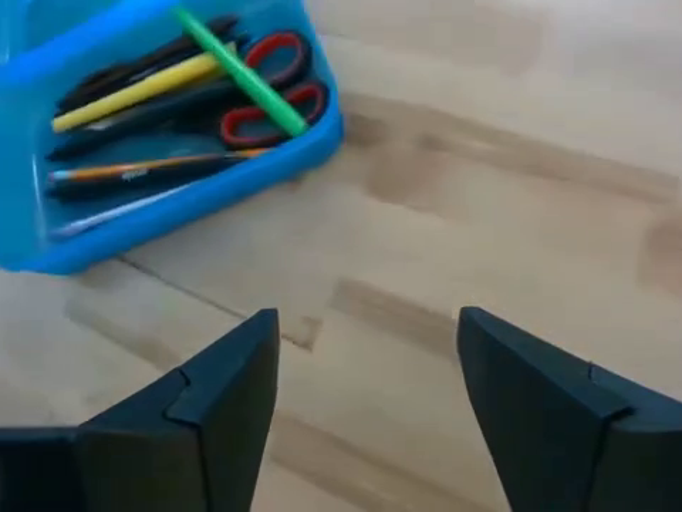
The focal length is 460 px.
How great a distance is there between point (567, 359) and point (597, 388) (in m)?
0.01

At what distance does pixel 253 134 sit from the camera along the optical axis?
0.882 ft

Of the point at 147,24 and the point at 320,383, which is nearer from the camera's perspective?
the point at 320,383

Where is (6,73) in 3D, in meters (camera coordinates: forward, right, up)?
(0.294, -0.216, 0.118)

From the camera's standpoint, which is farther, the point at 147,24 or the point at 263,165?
the point at 147,24

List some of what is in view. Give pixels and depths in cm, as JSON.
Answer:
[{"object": "green pen", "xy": [239, 71], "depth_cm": 25.9}]

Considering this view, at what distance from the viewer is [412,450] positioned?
217mm

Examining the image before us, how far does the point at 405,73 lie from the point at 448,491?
219 millimetres

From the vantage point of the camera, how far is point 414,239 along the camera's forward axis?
9.51 inches

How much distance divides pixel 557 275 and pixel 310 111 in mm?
156

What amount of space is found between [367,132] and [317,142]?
0.120 feet

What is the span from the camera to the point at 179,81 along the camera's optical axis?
0.28 metres

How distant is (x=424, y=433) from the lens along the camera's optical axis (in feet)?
0.71

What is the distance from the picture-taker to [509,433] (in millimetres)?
85

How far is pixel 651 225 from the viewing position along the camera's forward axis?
21.7 cm

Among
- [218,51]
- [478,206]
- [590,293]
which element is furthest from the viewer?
[218,51]

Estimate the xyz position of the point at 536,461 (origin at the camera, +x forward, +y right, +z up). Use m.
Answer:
(0.076, 0.032, -0.034)

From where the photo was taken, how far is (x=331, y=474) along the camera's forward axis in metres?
0.22
